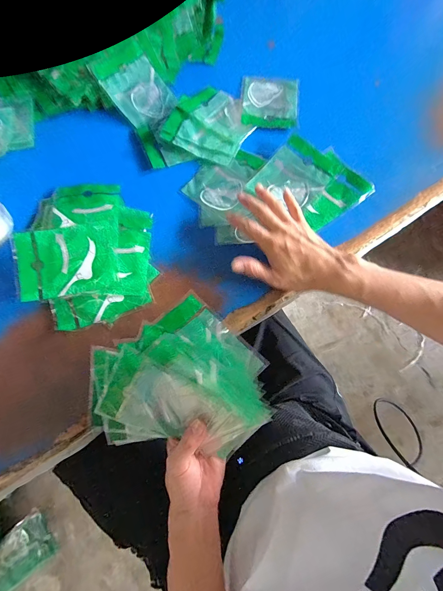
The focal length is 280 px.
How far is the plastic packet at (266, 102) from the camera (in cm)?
52.1
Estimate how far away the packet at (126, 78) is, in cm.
50.9
